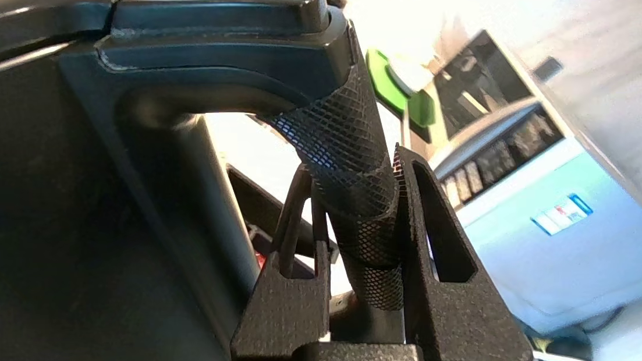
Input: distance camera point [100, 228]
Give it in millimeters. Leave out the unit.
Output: 86
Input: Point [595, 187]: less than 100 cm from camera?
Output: Yep
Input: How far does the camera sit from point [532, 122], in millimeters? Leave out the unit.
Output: 499
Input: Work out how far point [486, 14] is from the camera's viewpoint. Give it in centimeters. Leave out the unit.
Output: 131.6
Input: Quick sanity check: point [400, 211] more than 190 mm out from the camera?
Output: Nope
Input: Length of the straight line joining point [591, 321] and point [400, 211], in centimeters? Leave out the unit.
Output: 69.5
